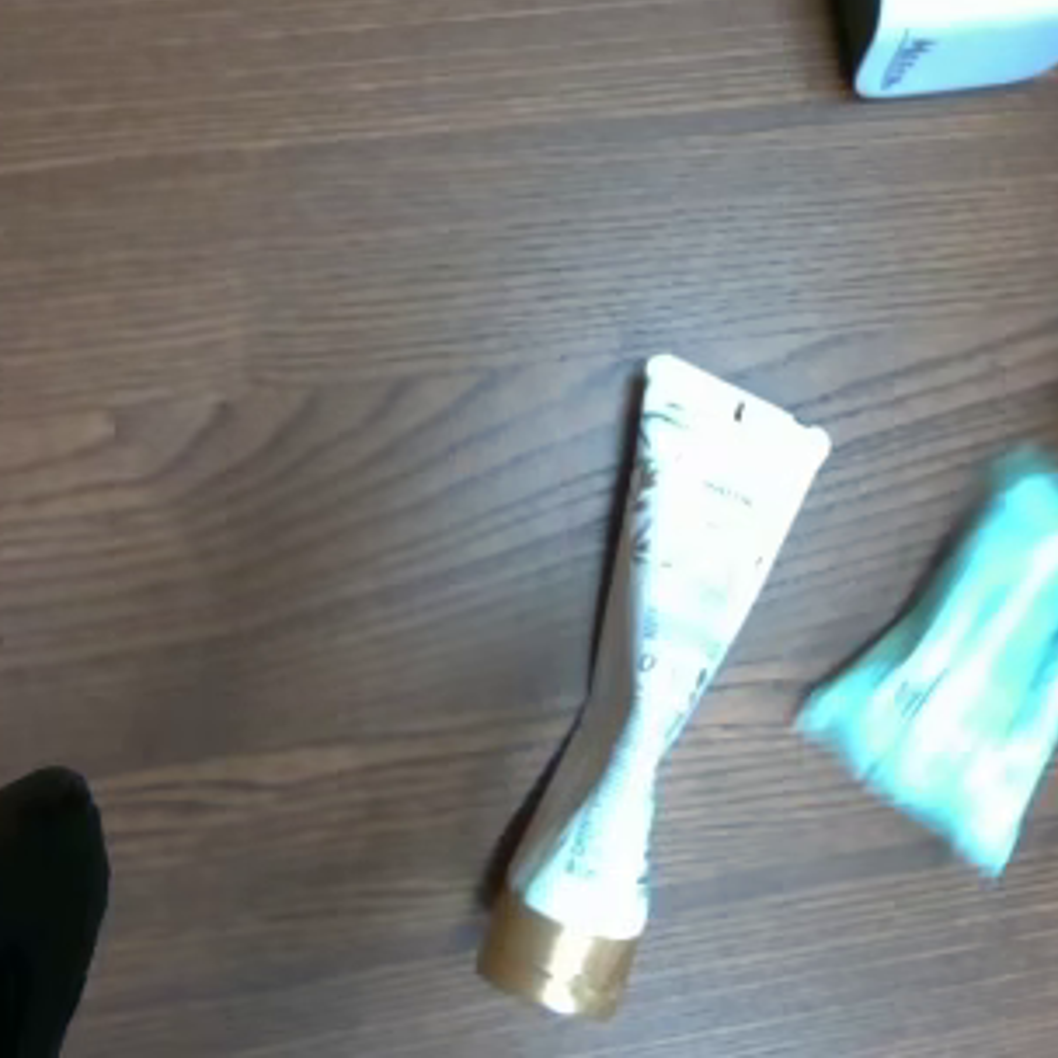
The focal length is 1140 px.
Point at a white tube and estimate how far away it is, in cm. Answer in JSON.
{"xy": [729, 454], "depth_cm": 39.4}
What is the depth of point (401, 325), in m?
0.407
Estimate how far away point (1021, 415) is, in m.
0.442
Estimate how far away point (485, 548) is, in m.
0.405
